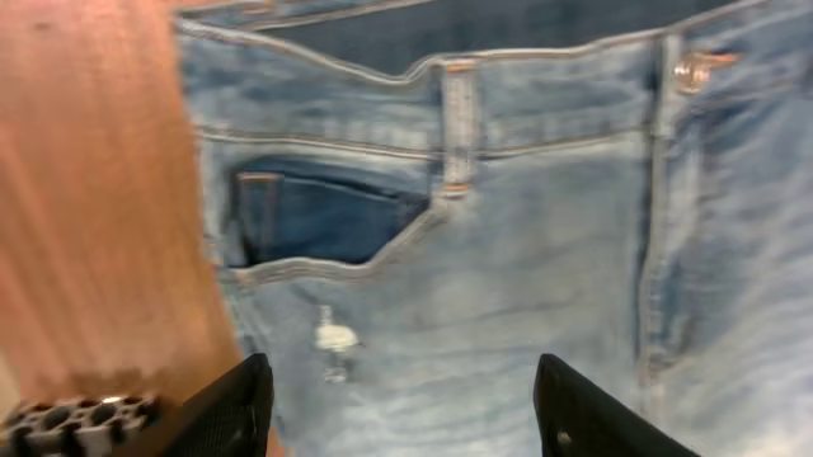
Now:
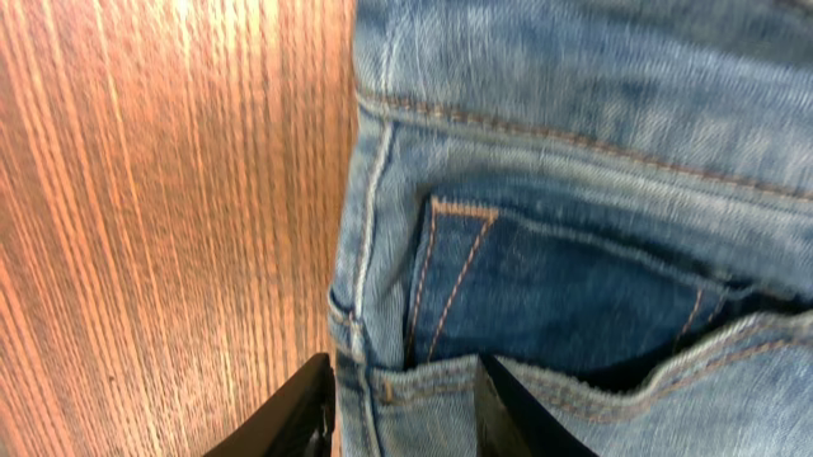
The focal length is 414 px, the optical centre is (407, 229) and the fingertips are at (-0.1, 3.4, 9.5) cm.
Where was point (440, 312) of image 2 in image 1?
[264, 233]
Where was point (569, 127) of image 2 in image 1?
[292, 132]
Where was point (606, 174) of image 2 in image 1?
[322, 150]
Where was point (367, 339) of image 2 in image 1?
[222, 251]
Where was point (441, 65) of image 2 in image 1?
[218, 112]
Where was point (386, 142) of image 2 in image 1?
[205, 149]
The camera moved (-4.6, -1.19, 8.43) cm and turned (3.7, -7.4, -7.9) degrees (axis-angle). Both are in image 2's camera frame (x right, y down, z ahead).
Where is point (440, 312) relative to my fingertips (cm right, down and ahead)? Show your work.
Match in image 1: (264, 233)
Lens distortion: small
Corrected for the turn = (264, 233) rotated by (-3.7, 7.4, 7.9) degrees = (320, 244)
Shift in x = 320 - 440 = -120 px
Pixels from centre = 320 - 407 = -87 px
Depth = (focal length * move right - pixels from centre * move ahead) / shift = (414 * (-4.6) - (-87) * 8.43) / (-120) = (-1904.4 - (-733.41)) / (-120) = -1170.99 / (-120) = 9.8 cm
Right of the camera = (x - centre x) * depth / focal length = (440 - 407) * 9.8 / 414 = 0.8 cm
Down from the camera = (y - centre y) * depth / focal length = (312 - 229) * 9.8 / 414 = 2.0 cm
From the fingertips = (right, down, depth) - fingertips = (0.8, 2.0, 9.8) - (-0.1, 3.4, 9.5) = (0.9, -1.4, 0.3) cm
Between the fingers? maybe
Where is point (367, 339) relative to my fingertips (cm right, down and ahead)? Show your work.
Match in image 1: (222, 251)
Lens distortion: small
Corrected for the turn = (222, 251) rotated by (-3.7, 7.4, 7.9) degrees = (279, 255)
Shift in x = 279 - 367 = -88 px
Pixels from centre = 279 - 407 = -128 px
Depth = (focal length * move right - pixels from centre * move ahead) / shift = (414 * (-4.6) - (-128) * 8.43) / (-88) = (-1904.4 - (-1079.04)) / (-88) = -825.36 / (-88) = 9.4 cm
Right of the camera = (x - centre x) * depth / focal length = (367 - 407) * 9.4 / 414 = -0.9 cm
Down from the camera = (y - centre y) * depth / focal length = (339 - 229) * 9.4 / 414 = 2.5 cm
From the fingertips = (right, down, depth) - fingertips = (-0.9, 2.5, 9.4) - (-0.1, 3.4, 9.5) = (-0.8, -0.9, -0.1) cm
Between the fingers? yes
